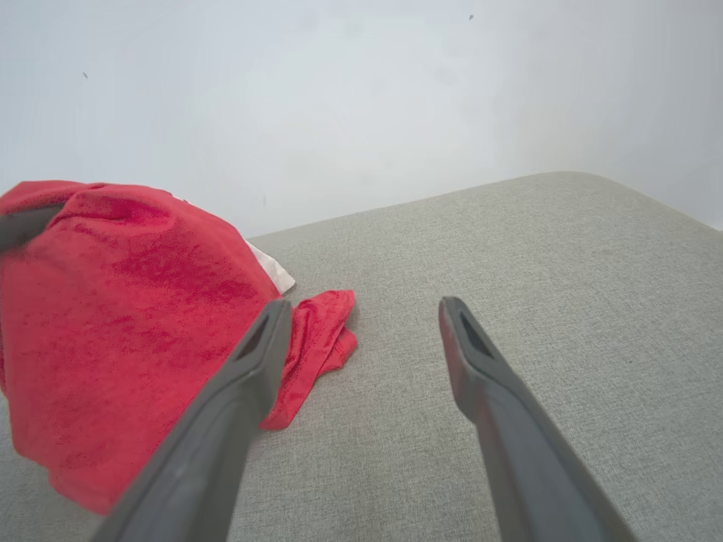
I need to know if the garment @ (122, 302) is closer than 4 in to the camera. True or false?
false
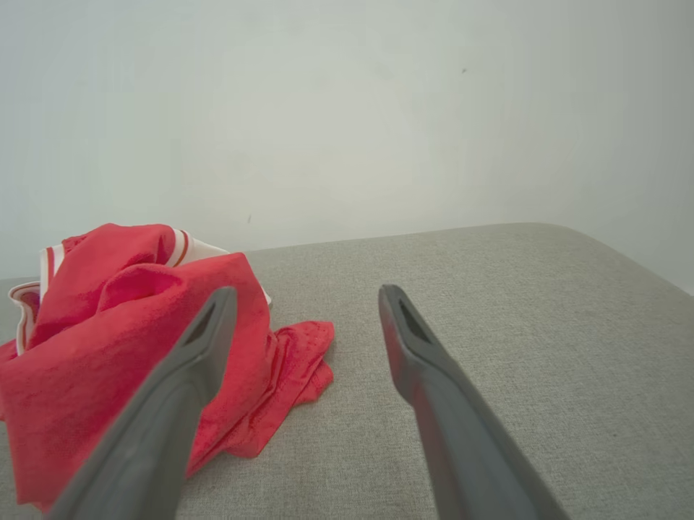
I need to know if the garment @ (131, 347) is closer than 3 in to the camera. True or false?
false
